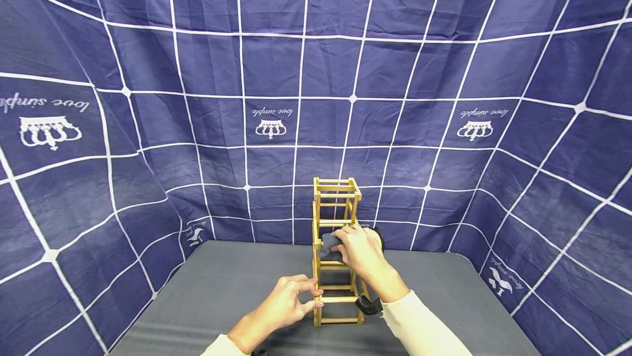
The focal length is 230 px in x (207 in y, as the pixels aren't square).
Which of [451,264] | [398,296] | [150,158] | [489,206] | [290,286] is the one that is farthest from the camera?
[451,264]

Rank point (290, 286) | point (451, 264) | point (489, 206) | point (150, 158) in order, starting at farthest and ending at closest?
1. point (451, 264)
2. point (489, 206)
3. point (150, 158)
4. point (290, 286)

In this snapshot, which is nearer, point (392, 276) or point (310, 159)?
point (392, 276)

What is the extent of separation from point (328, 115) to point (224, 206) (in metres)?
0.503

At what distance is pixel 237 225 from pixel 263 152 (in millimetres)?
357

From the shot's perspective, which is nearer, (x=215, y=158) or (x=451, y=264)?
(x=215, y=158)

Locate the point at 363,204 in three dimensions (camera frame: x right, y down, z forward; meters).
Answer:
(0.155, 0.105, 0.804)

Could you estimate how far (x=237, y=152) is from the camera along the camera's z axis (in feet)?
2.251

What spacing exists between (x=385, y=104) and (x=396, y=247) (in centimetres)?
58.6

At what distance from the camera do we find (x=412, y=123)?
0.696m

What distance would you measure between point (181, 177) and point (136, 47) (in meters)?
0.383

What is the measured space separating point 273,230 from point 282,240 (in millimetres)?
66

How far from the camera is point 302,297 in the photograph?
0.543m

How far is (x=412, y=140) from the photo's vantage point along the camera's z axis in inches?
28.43

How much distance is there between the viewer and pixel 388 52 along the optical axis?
1.943ft

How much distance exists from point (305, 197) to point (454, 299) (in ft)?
1.871

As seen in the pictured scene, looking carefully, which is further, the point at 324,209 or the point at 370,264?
the point at 324,209

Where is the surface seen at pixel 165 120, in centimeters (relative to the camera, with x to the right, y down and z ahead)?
(-43.4, -17.8, 63.8)

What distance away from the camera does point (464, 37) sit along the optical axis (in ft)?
1.903

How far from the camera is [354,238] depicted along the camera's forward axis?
1.622 feet

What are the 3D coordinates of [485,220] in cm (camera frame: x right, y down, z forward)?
(52.9, 15.0, 72.8)

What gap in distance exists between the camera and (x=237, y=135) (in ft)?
2.157

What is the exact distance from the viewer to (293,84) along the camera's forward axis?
613 millimetres
